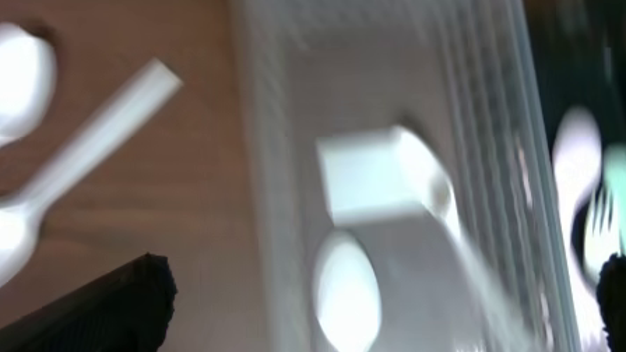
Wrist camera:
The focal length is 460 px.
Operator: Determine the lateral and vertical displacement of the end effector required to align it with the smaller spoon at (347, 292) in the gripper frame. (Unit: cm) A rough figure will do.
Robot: Move 2cm to the left and 13cm down.
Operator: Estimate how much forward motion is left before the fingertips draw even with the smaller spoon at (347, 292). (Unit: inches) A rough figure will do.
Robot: Roughly 5in ahead of the tips.
